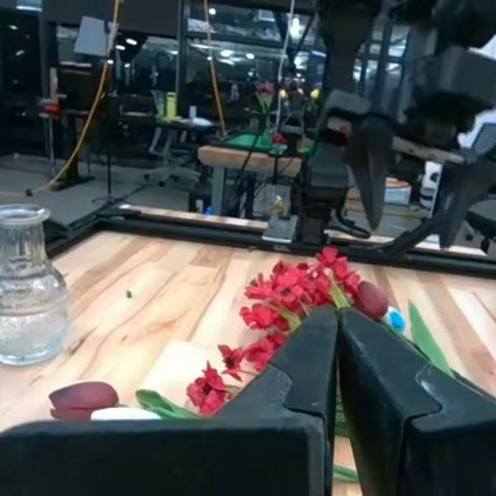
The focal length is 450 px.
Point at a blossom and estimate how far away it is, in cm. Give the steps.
Location: (208, 393)
Endpoints: (193, 404), (221, 377)
Apparent size = sqrt((221 - 193)^2 + (404 - 377)^2) = 39 px
Actual size ≈ 2.9 cm
Depth = focal length * actual size / apparent size = 450 * 2.9 / 39 = 33.5 cm
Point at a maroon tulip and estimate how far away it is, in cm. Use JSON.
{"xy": [79, 398], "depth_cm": 32.1}
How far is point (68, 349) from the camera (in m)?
0.42
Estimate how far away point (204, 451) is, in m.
0.04
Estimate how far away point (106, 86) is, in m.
3.89
